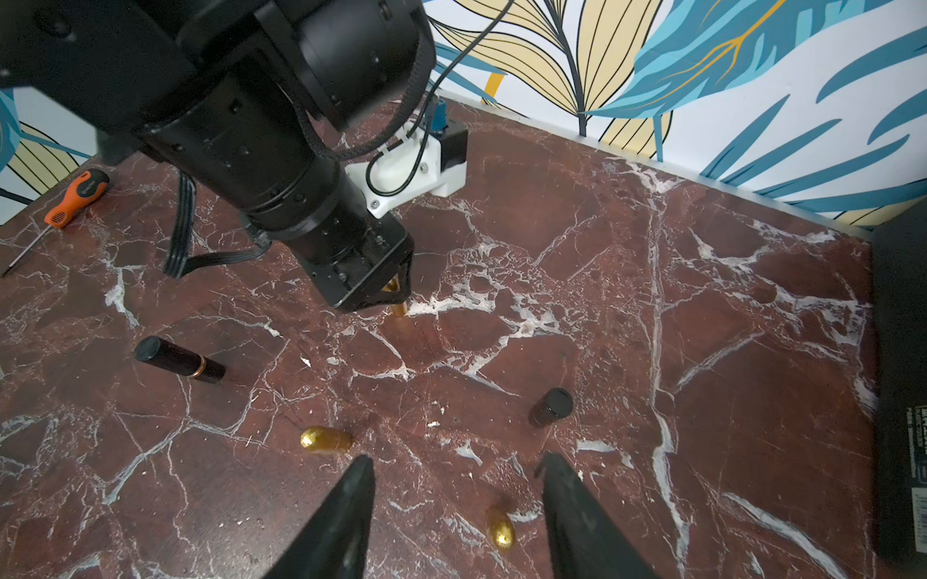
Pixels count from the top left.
How much space is there between your fingertips and the plain black cylindrical tube @ [159, 352] in inches? Roughly is fine. -> 11in
